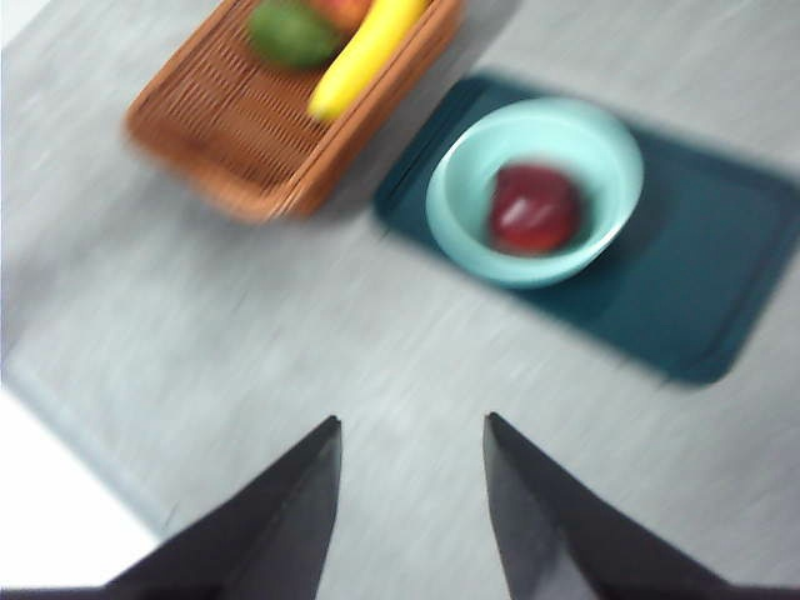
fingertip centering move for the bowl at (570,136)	104 mm right; 37 mm up
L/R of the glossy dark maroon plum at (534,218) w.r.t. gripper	Right
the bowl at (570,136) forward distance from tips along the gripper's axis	277 mm
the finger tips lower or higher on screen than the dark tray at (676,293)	Lower
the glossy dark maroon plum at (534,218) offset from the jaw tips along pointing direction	234 mm
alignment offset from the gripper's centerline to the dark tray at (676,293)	165 mm right; 52 mm down
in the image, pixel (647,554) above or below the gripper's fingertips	Below
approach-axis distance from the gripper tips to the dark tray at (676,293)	224 mm
